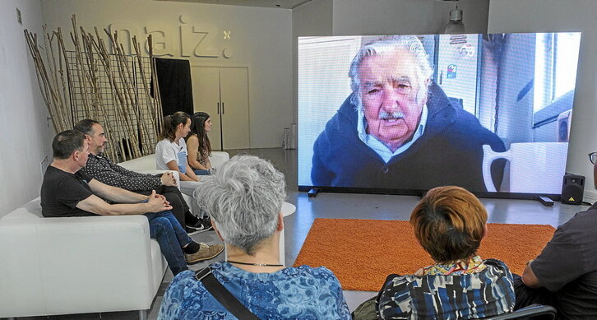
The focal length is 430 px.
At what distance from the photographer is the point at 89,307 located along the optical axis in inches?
88.0

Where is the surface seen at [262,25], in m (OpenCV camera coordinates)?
(-0.73, -2.73, 8.83)

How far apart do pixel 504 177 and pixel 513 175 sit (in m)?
0.10

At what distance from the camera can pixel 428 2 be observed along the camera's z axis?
7.20m

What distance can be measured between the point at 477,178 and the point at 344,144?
1.58 m

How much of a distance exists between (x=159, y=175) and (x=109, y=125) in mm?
2014

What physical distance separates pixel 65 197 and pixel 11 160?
1352mm

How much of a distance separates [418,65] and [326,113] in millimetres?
1154

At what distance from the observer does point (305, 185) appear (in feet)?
17.7

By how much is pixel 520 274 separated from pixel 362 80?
2.72 meters

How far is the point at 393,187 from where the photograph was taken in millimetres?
5207

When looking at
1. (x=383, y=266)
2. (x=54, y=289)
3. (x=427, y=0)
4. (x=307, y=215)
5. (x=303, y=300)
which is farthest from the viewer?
(x=427, y=0)

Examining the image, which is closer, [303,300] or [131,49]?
[303,300]

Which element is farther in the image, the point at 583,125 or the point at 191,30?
the point at 191,30

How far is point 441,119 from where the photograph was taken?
4.94m

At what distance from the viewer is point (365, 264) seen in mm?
3129

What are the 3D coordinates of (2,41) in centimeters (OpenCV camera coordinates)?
(-232, -93, 341)

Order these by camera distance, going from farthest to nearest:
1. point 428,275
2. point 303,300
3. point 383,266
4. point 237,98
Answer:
point 237,98 → point 383,266 → point 428,275 → point 303,300

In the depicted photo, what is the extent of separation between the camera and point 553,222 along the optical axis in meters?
4.19

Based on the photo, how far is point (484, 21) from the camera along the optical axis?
7.40m

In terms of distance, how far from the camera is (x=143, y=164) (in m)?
4.28

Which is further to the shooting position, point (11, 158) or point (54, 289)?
point (11, 158)

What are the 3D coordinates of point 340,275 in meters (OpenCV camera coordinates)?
(0.29, 0.78, 2.93)
